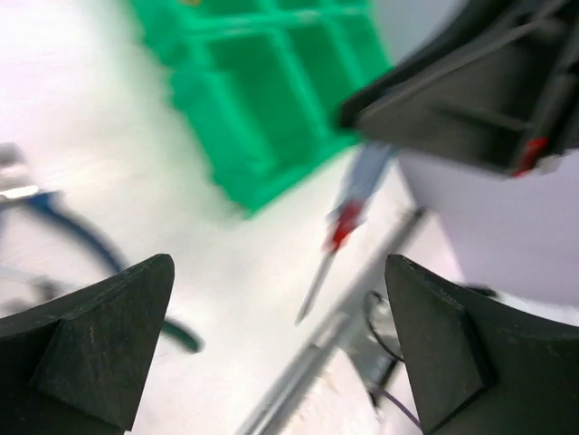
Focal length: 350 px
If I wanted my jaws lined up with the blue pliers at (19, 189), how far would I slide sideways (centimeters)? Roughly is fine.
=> 20 cm to the left
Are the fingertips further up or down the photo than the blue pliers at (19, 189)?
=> down
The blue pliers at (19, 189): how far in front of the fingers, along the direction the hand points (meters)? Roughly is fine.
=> 0.10 m
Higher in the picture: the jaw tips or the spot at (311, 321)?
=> the jaw tips
